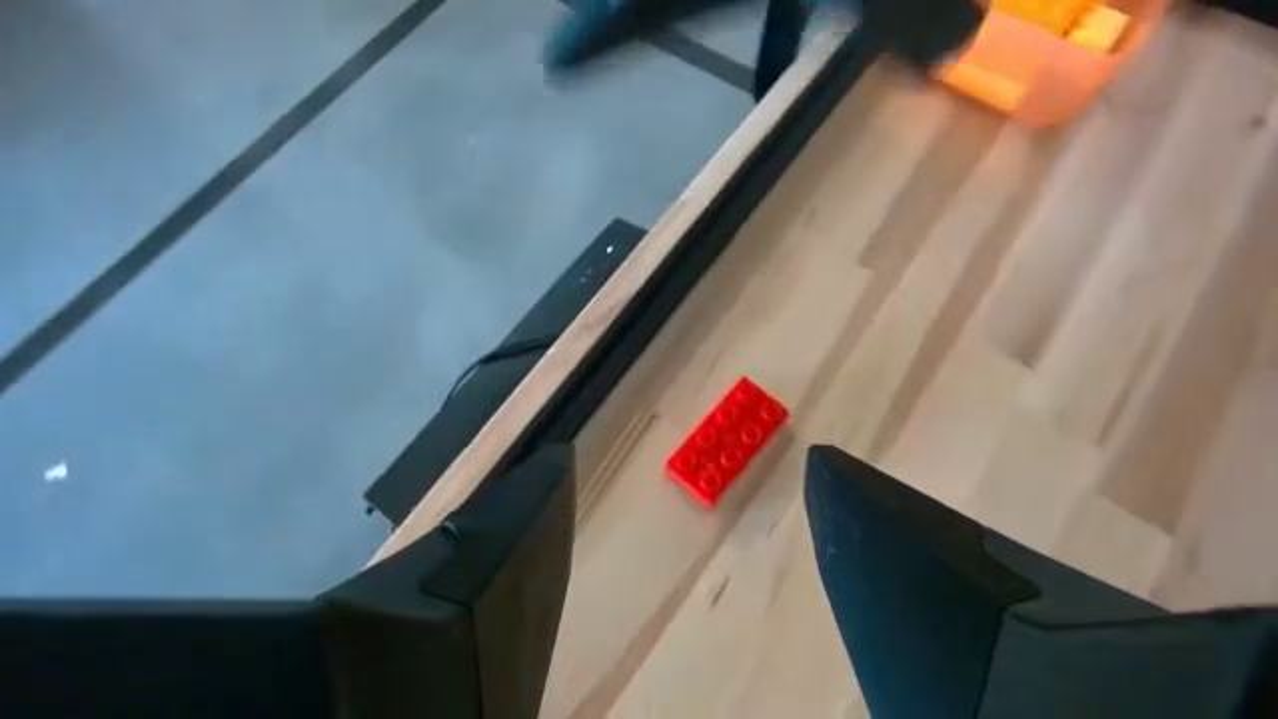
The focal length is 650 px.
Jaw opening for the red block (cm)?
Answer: approx. 3.1 cm
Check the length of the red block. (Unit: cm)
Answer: approx. 6.3 cm
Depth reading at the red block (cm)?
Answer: approx. 32.3 cm
